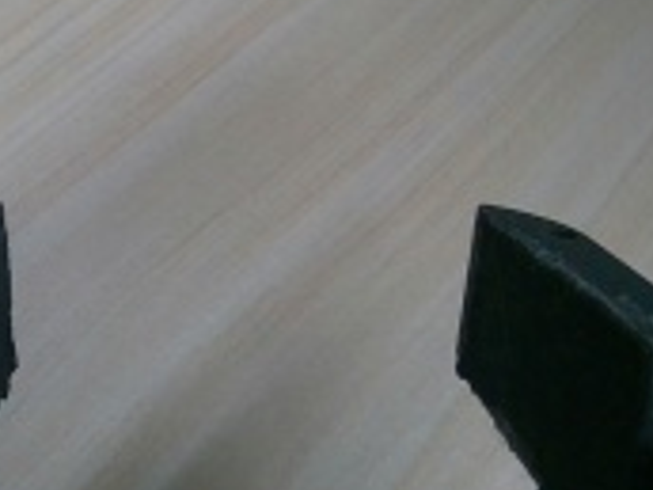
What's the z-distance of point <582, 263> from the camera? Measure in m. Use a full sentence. The camera is separated from point <582, 263> by 0.093 m.
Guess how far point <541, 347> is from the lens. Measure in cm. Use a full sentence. The distance from the camera to point <541, 347> is 9.5 cm.
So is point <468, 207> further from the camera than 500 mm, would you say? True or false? false
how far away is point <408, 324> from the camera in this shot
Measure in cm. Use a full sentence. In camera coordinates, point <408, 324> has a depth of 16.7 cm.
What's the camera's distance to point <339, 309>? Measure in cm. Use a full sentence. Looking through the camera, point <339, 309> is about 16.4 cm away.
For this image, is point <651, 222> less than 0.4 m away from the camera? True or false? true
